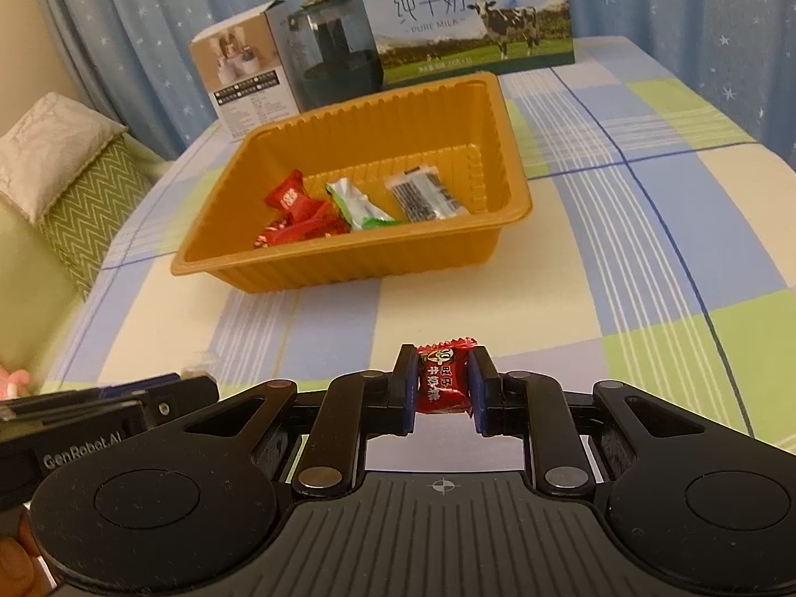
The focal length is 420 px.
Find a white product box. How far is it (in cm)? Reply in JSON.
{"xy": [241, 80], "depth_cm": 54.5}
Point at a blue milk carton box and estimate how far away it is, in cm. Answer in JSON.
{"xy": [472, 13], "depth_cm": 50.3}
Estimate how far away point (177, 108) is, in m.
1.098
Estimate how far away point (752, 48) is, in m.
0.564
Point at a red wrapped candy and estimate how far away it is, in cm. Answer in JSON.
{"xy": [442, 381], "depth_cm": 12.8}
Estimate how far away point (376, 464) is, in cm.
21.4
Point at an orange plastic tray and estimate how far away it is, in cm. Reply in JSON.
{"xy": [230, 260], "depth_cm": 27.4}
